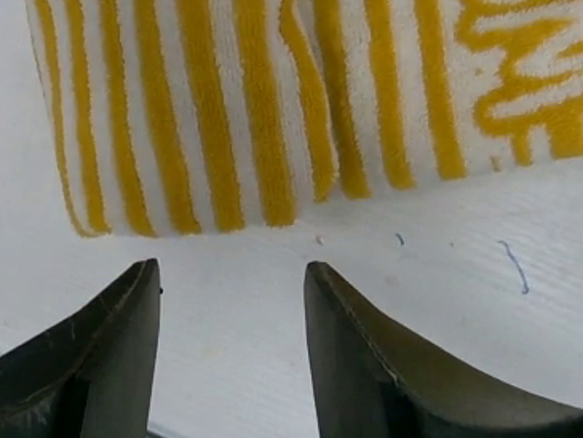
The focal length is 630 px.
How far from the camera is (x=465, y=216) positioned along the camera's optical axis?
0.245 meters

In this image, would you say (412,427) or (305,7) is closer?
(412,427)

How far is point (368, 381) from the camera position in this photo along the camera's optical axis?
0.085 metres

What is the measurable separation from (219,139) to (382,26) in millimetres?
65

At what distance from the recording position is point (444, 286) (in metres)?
0.255

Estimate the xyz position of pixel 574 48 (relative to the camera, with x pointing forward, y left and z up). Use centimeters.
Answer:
(19.2, -8.4, 5.1)

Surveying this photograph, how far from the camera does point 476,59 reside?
0.658ft

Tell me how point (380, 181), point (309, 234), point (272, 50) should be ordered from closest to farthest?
point (272, 50) < point (380, 181) < point (309, 234)

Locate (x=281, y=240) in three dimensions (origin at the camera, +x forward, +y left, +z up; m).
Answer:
(0.257, 0.004, -0.009)

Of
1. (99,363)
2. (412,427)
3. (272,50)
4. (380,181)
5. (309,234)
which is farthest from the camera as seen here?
(309,234)

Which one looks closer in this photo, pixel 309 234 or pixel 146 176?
pixel 146 176

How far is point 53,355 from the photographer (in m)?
0.087

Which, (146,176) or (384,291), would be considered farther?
(384,291)

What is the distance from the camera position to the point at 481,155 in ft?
0.671

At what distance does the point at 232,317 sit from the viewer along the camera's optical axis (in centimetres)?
27.0

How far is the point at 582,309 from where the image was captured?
25.1 cm

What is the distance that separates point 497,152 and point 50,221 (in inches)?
7.20

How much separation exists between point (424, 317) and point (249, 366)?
7.7cm

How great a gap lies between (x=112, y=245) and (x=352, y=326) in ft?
0.608

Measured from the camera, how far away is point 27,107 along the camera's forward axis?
25.3cm

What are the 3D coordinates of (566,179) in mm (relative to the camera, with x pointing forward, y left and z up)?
(237, -100, 14)

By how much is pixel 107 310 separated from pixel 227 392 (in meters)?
0.184

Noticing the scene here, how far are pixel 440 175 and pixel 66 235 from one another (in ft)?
0.522
